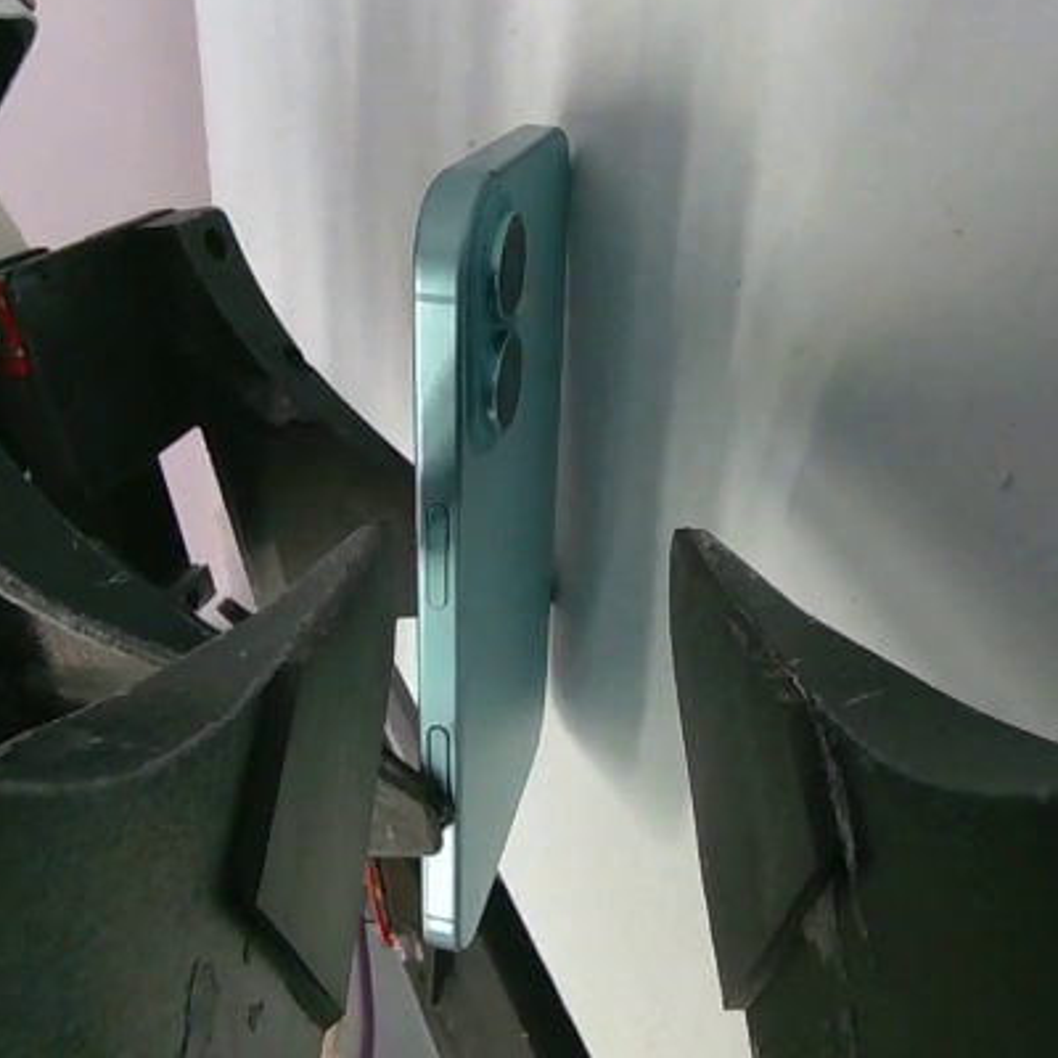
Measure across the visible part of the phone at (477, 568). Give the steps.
Actual size ≈ 14.5 cm
Edges: (462, 949), (495, 140)
Size in the image = √((495 - 462)² + (949 - 140)²) = 810 px
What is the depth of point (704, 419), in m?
0.172
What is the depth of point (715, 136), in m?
0.156
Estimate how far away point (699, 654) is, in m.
0.118
